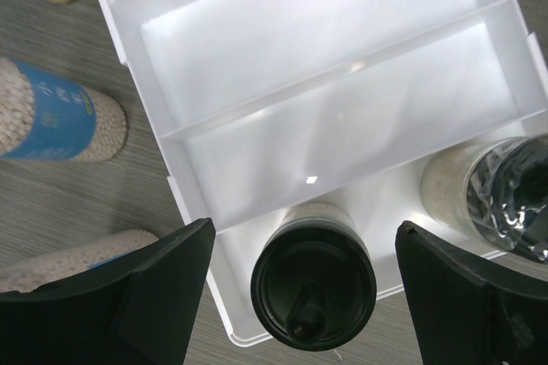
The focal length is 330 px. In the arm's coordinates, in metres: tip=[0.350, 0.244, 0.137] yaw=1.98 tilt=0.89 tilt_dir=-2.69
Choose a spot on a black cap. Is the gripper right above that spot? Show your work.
Black cap: at (313, 277)
Where the gripper would land: (303, 223)
Offset right in the picture ≈ 0.005 m
Offset up in the picture ≈ -0.024 m
Picture right, in the arm's axes = (cos(yaw), sin(yaw)) = (cos(1.98), sin(1.98)) = (-0.398, 0.917)
Picture up, in the arm's axes = (-sin(yaw), cos(yaw)) = (-0.917, -0.398)
Move = offset right * picture right + offset up * picture up = 0.005 * (-0.398, 0.917) + (-0.024) * (-0.917, -0.398) = (0.020, 0.014) m
Target = tip + move = (0.350, 0.244) + (0.020, 0.014) = (0.370, 0.258) m
Length of the move = sqrt(0.020^2 + 0.014^2) = 0.024 m
Lined up (within 0.02 m)? 0.024 >= 0.02, so no
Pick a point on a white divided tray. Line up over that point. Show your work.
White divided tray: at (299, 90)
Where the gripper would land: (303, 223)
Offset right in the picture ≈ -0.009 m
Offset up in the picture ≈ 0.094 m
Picture right, in the arm's axes = (cos(yaw), sin(yaw)) = (cos(1.98), sin(1.98)) = (-0.398, 0.917)
Picture up, in the arm's axes = (-sin(yaw), cos(yaw)) = (-0.917, -0.398)
Move = offset right * picture right + offset up * picture up = -0.009 * (-0.398, 0.917) + 0.094 * (-0.917, -0.398) = (-0.083, -0.046) m
Target = tip + move = (0.350, 0.244) + (-0.083, -0.046) = (0.267, 0.198) m
Length of the move = sqrt((-0.083)^2 + (-0.046)^2) = 0.095 m
Lined up already (within 0.02 m)? 0.095 >= 0.02, so no
